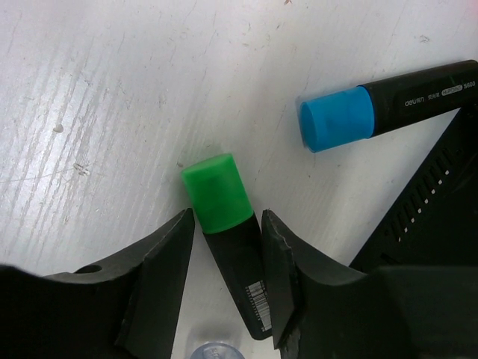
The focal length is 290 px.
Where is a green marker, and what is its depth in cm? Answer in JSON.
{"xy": [218, 196], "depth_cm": 13.3}
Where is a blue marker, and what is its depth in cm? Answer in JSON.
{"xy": [336, 120], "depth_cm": 13.8}
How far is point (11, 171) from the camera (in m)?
0.128
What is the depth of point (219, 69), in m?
0.138
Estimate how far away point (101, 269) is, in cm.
7.4
